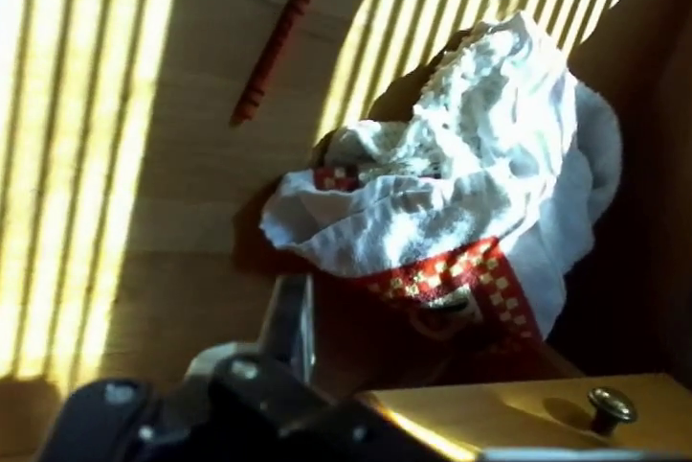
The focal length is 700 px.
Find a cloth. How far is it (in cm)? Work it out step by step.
Position in the image: (446, 209)
Edges: (386, 303), (546, 35)
Size in pixels = √((546 − 386)² + (303 − 35)²) = 312 px
Real size ≈ 18.2 cm
Distance from the camera = focal length × real size ÷ size in pixels = 700 × 18.2 ÷ 312 = 40.8 cm
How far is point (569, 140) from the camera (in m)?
0.437
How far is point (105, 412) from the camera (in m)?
0.102
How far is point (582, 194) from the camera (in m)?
0.457
